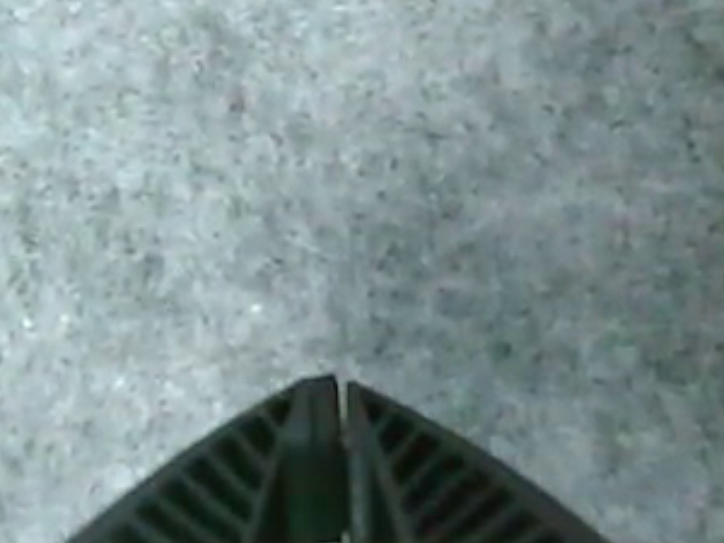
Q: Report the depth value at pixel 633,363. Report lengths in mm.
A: 148 mm
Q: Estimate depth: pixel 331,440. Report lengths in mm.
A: 119 mm
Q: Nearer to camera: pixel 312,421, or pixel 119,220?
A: Pixel 312,421
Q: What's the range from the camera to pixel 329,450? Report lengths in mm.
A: 118 mm
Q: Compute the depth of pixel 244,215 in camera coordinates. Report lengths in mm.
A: 154 mm
